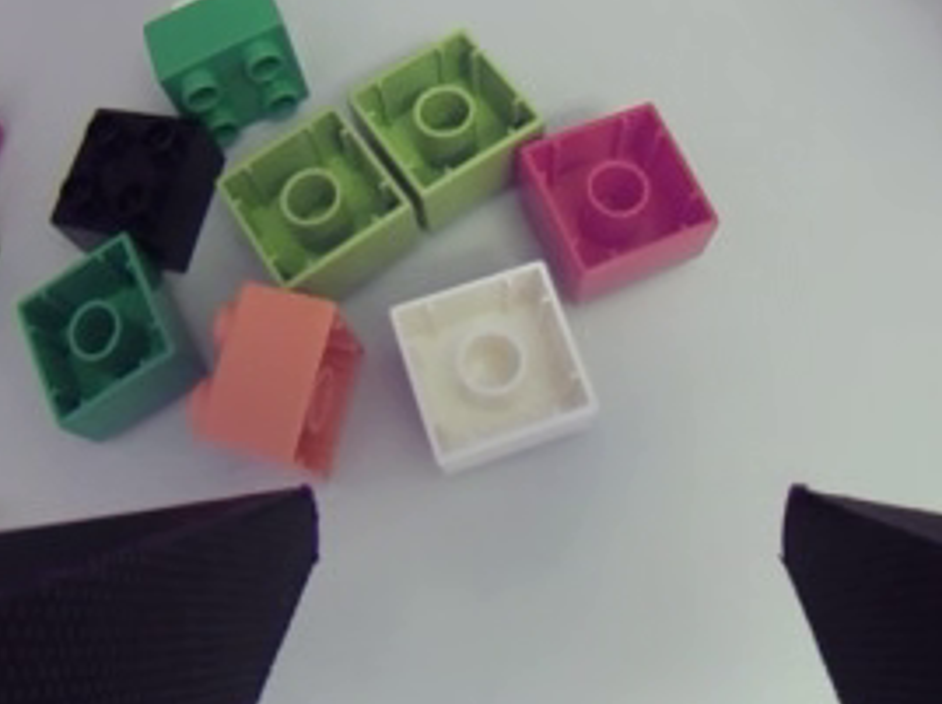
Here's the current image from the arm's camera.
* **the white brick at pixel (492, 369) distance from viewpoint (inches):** 6.0
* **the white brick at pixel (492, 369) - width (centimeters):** 3.2
